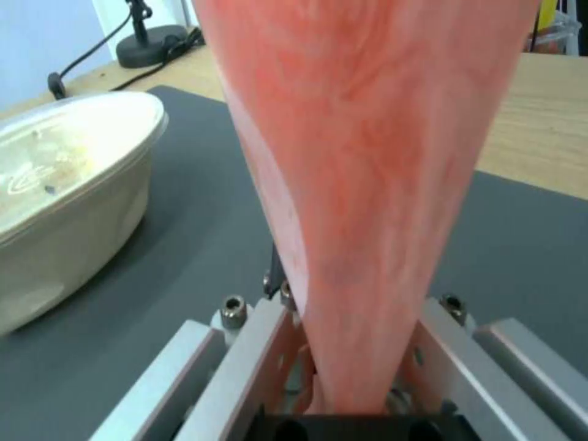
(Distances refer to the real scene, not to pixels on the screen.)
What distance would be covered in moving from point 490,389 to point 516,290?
152 millimetres

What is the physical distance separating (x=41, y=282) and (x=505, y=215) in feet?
1.079

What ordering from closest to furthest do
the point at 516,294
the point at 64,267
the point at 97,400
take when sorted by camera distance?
the point at 97,400 → the point at 516,294 → the point at 64,267

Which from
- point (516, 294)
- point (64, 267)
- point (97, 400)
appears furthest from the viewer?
point (64, 267)

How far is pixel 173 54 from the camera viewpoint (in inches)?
22.13

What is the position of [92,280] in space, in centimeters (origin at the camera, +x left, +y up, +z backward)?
(13.6, -3.1, -19.8)

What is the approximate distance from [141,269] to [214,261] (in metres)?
0.050

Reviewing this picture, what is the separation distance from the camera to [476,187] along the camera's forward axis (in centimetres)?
24.2

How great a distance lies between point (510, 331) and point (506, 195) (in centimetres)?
19.7

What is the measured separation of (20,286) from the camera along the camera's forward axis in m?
0.190

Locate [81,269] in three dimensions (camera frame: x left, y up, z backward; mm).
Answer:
(148, -27, -203)

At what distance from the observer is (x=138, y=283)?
0.192 m

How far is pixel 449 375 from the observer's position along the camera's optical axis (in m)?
0.070

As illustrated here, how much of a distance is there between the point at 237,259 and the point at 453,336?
0.471 feet

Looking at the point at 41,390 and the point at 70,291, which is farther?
the point at 70,291

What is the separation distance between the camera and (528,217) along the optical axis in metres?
0.215

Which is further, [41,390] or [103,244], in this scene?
[103,244]

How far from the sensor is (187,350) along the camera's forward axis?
7.3 centimetres

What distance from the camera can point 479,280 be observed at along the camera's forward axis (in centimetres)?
18.6

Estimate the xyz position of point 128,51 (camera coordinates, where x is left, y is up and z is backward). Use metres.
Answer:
(0.319, 0.240, -0.565)

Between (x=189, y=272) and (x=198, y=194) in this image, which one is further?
(x=198, y=194)

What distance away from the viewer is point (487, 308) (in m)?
0.174
